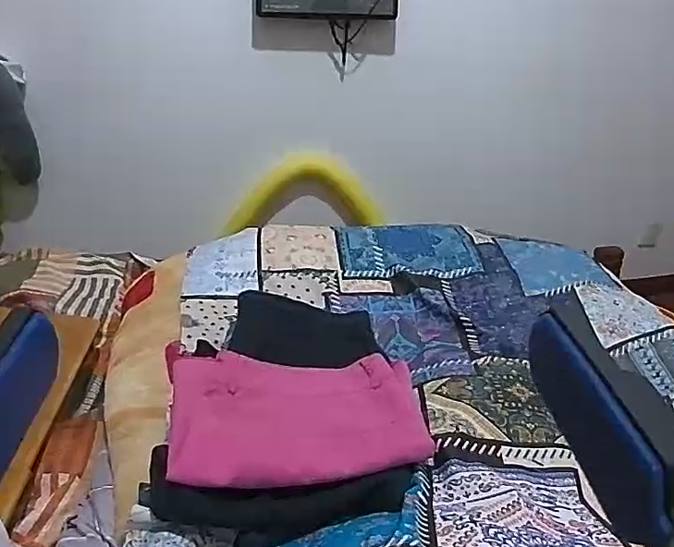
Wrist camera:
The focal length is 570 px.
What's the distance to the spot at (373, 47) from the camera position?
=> Roughly 155.6 centimeters.
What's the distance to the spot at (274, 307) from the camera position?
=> Roughly 71.1 centimeters.
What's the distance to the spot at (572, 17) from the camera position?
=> Roughly 156.0 centimeters.
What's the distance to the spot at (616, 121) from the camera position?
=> Roughly 172.4 centimeters.
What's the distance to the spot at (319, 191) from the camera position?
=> Roughly 171.1 centimeters.
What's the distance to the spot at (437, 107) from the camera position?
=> Roughly 165.0 centimeters.
